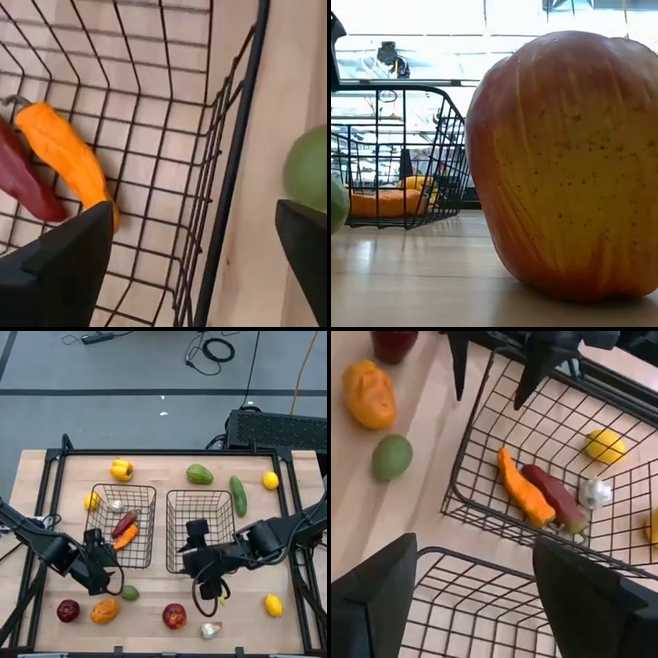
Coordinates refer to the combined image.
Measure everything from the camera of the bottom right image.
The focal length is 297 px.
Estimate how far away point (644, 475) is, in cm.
54.3
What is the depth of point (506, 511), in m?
0.424
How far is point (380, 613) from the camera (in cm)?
6.6
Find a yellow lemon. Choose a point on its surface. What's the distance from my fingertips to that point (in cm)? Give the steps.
Where the fingertips would meet: at (479, 546), depth ≈ 10.9 cm
Yellow lemon: at (605, 445), depth ≈ 47.5 cm
Ahead = object depth − fingertip depth = 47.5 − 10.9 = 36.6 cm
Right of the fingertips ≈ 23.9 cm
Down from the fingertips ≈ -10.0 cm
Total distance = √(ahead² + right² + down²) = √(36.6² + 23.9² + (-10.0)²) = 44.8 cm
